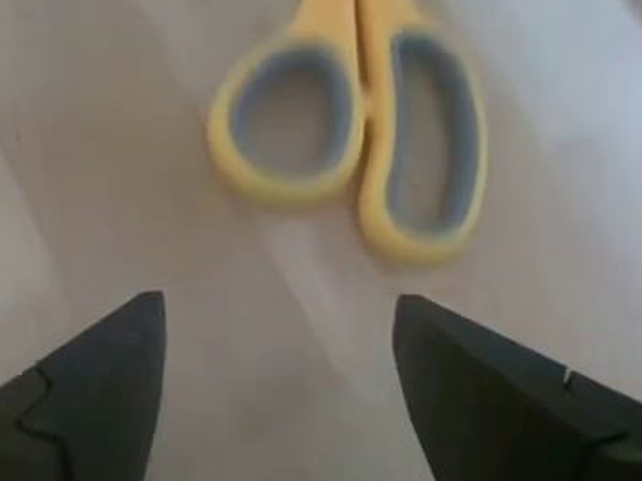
Depth comparison between the spot at pixel (138,271) and the spot at pixel (520,421): which is farther? Comparing the spot at pixel (138,271) with the spot at pixel (520,421), the object at greater depth is the spot at pixel (138,271).
what depth is the spot at pixel (72,286) at From the lens, the spot at pixel (72,286) is about 122 mm away.
Of the two, the spot at pixel (492,4) and the spot at pixel (79,317), which is closest to the camera? Between the spot at pixel (492,4) and the spot at pixel (79,317), the one more in the foreground is the spot at pixel (79,317).
Estimate depth: the spot at pixel (108,467). In this image, the depth of the spot at pixel (108,467) is roughly 74 mm.
